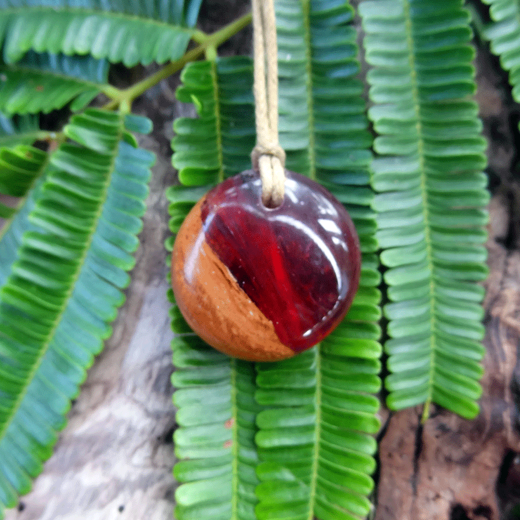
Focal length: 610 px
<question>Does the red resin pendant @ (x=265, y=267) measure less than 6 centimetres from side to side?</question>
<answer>yes</answer>
